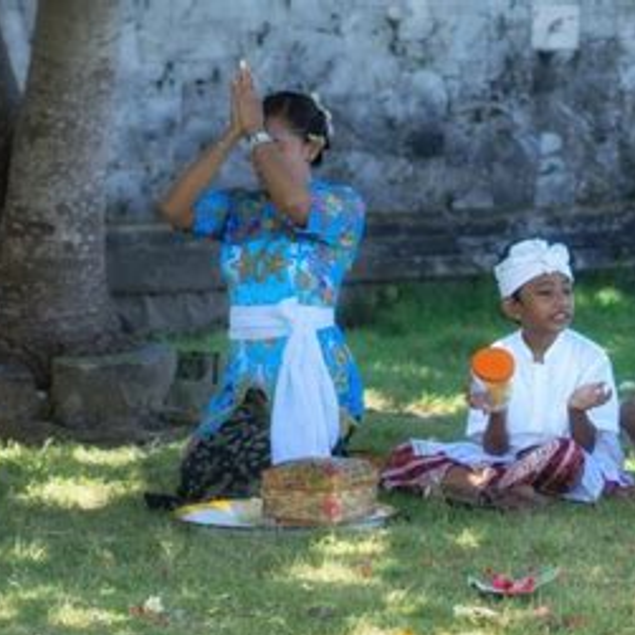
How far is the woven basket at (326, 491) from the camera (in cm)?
1444.7
